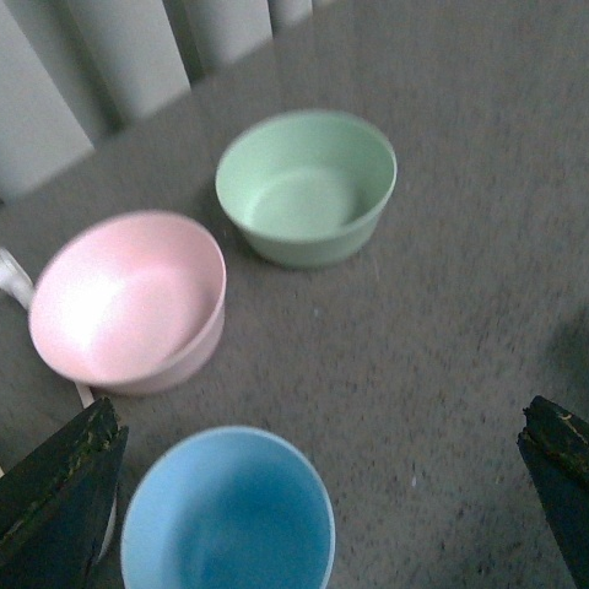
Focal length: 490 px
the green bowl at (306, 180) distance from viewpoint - 14.9 inches.
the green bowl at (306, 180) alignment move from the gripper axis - Right: 0.8 inches, then down: 1.5 inches.
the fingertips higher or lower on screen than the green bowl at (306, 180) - Lower.
